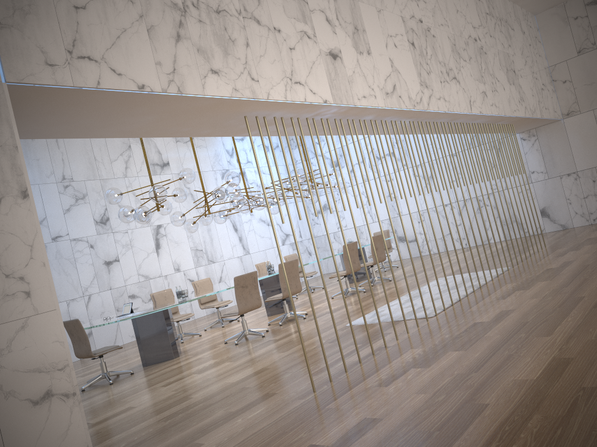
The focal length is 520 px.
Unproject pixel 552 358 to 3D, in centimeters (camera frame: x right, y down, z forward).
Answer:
(186, 99, 378)

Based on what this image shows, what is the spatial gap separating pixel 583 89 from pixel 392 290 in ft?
21.9

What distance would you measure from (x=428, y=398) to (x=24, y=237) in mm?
2749

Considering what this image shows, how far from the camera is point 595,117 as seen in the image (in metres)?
11.5

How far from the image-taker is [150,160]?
12.9 metres

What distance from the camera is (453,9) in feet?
26.5

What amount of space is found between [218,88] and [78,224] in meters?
8.46

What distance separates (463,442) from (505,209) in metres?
11.1

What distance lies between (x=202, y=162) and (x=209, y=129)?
31.3ft

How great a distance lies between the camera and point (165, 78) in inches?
141

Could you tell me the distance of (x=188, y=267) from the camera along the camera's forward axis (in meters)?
13.1

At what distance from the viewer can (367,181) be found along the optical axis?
15.5 m

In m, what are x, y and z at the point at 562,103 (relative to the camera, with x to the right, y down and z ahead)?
(6.04, -2.76, 11.84)

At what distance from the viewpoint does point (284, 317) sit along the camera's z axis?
8.66 meters

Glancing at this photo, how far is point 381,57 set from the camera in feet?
19.6

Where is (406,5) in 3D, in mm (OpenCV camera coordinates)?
(1421, -2870, 6795)

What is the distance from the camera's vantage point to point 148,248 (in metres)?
12.4

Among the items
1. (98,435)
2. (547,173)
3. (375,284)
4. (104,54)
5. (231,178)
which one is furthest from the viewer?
(547,173)

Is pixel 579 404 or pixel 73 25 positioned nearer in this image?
pixel 579 404

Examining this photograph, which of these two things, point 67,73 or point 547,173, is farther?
point 547,173

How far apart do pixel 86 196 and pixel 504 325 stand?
9.45 m

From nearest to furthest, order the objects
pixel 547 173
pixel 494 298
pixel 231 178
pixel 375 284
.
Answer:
pixel 494 298 < pixel 231 178 < pixel 375 284 < pixel 547 173

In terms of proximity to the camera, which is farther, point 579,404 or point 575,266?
point 575,266
